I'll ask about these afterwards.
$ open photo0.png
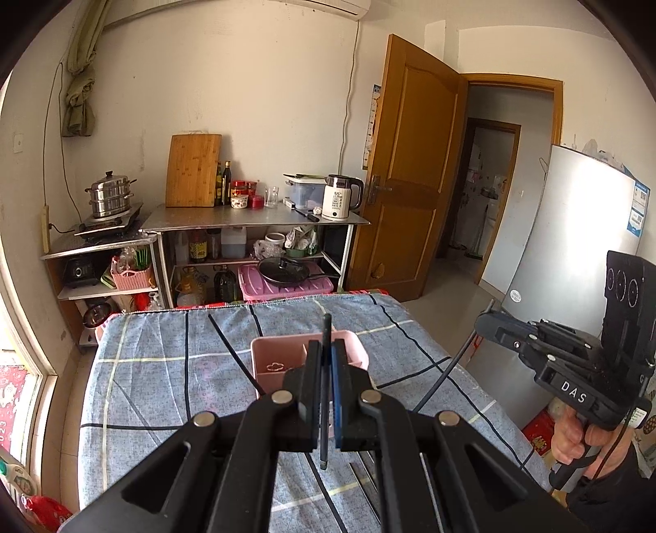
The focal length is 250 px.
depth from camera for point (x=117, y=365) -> approx. 35.3 centimetres
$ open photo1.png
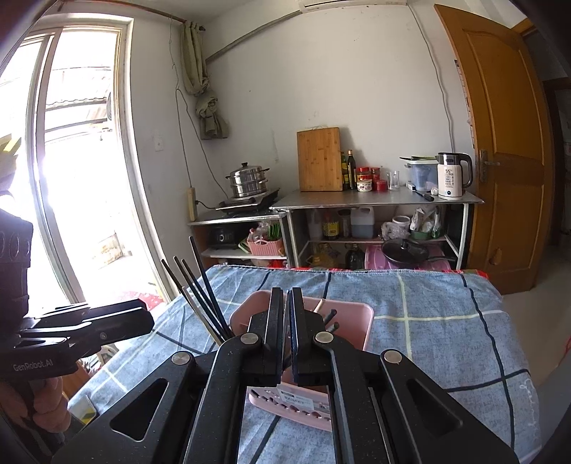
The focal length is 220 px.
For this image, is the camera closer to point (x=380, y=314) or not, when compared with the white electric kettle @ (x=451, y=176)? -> yes
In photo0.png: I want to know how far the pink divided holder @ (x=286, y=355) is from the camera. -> approx. 34.7 centimetres
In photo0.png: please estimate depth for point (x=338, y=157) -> approx. 160.1 centimetres
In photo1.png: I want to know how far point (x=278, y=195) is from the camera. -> approx. 164.4 centimetres
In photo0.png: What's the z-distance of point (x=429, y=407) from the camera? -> approx. 39.9 centimetres
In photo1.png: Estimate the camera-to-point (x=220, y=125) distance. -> approx. 156.4 centimetres
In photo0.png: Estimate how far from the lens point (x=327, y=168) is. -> approx. 160.9 centimetres
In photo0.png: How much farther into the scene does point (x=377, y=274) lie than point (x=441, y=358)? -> approx. 129.0 centimetres
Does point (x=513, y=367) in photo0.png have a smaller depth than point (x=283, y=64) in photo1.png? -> yes
